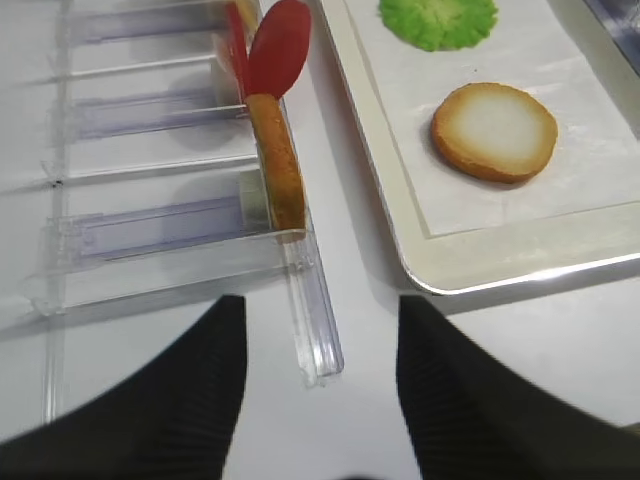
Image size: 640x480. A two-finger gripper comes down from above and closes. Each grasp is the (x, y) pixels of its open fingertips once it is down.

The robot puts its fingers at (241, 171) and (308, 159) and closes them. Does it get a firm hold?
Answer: Yes

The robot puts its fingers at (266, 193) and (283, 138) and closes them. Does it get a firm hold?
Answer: No

